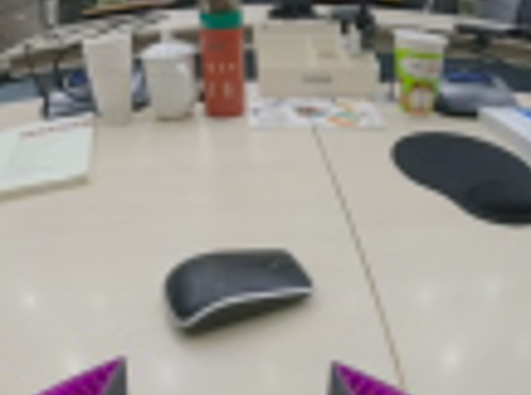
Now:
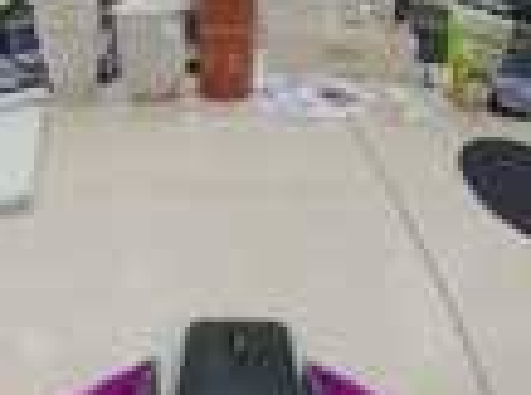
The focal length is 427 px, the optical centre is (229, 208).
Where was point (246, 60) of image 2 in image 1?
[237, 89]
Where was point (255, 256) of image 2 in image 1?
[227, 202]
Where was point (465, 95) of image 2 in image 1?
[411, 101]
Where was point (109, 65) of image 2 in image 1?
[140, 97]
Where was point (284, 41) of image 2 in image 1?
[273, 73]
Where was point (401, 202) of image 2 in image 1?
[335, 173]
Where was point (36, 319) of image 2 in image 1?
[91, 235]
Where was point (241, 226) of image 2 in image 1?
[221, 188]
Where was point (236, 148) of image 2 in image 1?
[226, 147]
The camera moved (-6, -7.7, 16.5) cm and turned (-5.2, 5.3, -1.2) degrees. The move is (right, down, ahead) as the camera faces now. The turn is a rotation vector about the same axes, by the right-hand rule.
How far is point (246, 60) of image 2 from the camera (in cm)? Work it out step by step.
Match in image 1: (237, 89)
Lens distortion: too large to triangulate
Estimated depth: about 45.3 cm
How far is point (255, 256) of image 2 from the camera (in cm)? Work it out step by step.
Match in image 1: (227, 202)
Lens distortion: small
Without the rotation = (227, 202) rotated by (5.2, -5.3, 1.2) degrees = (188, 162)
Parallax in y = 162 - 256 = -94 px
Pixels from centre = 162 - 208 = -46 px
Depth = (focal length * move down - pixels from centre * move ahead) / parallax = (427 * (-7.7) - (-46) * 16.5) / (-94) = (-3287.9 - (-759)) / (-94) = -2528.9 / (-94) = 26.9 cm
